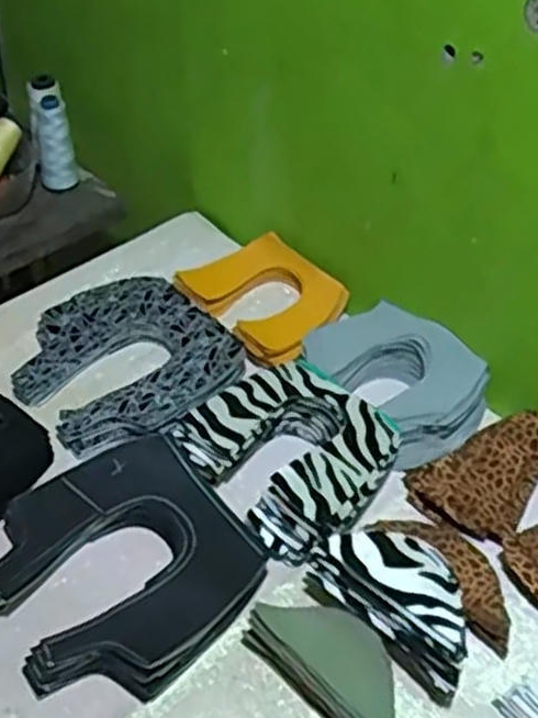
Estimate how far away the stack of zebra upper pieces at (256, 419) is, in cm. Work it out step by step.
Endpoints: (229, 386), (351, 527)
Actual size ≈ 15.2 cm
Size in pixels = √((351 − 229)² + (527 − 386)²) = 186 px
Focal length ≈ 850 px
Depth = focal length × actual size ÷ size in pixels = 850 × 15.2 ÷ 186 = 69.5 cm
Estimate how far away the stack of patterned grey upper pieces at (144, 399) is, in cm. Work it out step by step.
Endpoints: (60, 442), (228, 330)
Actual size ≈ 19.1 cm
Size in pixels = √((228 − 60)² + (442 − 330)²) = 202 px
Depth = focal length × actual size ÷ size in pixels = 850 × 19.1 ÷ 202 = 80.4 cm
